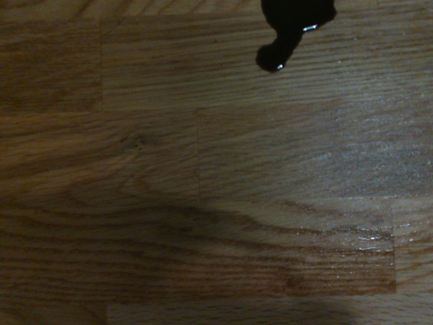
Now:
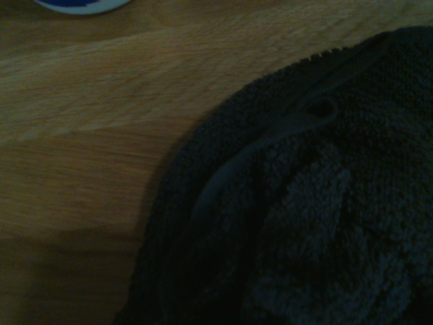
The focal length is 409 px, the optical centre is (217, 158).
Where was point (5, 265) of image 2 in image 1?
out of view
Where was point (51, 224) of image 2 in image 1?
out of view
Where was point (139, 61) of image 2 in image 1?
out of view
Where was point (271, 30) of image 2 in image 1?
out of view
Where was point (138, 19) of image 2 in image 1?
out of view
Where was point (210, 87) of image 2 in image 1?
out of view
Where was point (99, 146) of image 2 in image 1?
out of view
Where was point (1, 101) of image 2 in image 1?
out of view
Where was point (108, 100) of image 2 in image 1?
out of view
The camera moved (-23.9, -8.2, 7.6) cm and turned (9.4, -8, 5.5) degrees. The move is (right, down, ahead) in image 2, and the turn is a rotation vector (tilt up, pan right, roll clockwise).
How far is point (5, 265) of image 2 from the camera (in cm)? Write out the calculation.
Match in image 1: out of view, so can't triangulate
Depth by eye ≈ 21.6 cm
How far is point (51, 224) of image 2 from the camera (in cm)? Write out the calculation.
Match in image 1: out of view, so can't triangulate
Depth by eye ≈ 21.6 cm
